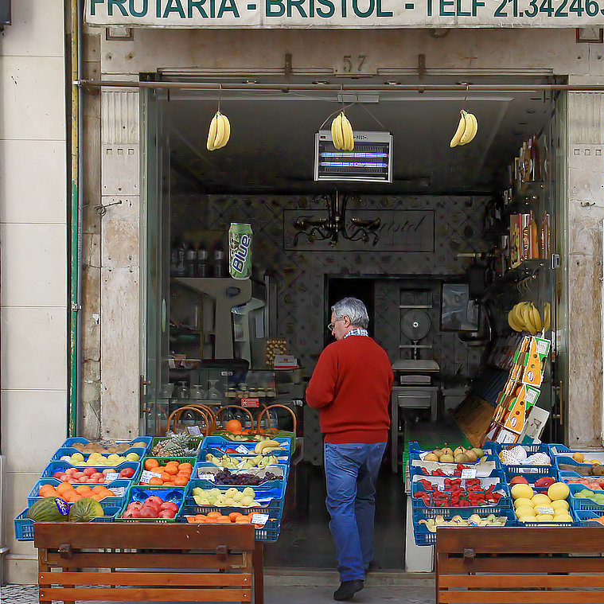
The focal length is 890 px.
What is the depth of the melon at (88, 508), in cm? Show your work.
Endpoints: (68, 514), (104, 514)
Real size ~ 19.4 cm
Apparent size = 104 - 68 = 36 px
Depth = focal length * real size / apparent size = 890 * 19.4 / 36 = 479.6 cm
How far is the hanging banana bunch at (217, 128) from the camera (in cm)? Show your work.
Endpoints: (219, 111), (211, 151)
Real size ~ 25.9 cm
Apparent size = sqrt((219 - 211)**2 + (151 - 111)**2) = 41 px
Depth = focal length * real size / apparent size = 890 * 25.9 / 41 = 562.2 cm
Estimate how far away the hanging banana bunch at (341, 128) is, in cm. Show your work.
Endpoints: (340, 111), (345, 151)
Real size ~ 26.0 cm
Apparent size = sqrt((345 - 340)**2 + (151 - 111)**2) = 40 px
Depth = focal length * real size / apparent size = 890 * 26.0 / 40 = 578.5 cm
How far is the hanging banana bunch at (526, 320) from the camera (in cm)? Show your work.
Endpoints: (507, 318), (550, 318)
Real size ~ 35.6 cm
Apparent size = 550 - 507 = 43 px
Depth = focal length * real size / apparent size = 890 * 35.6 / 43 = 736.8 cm
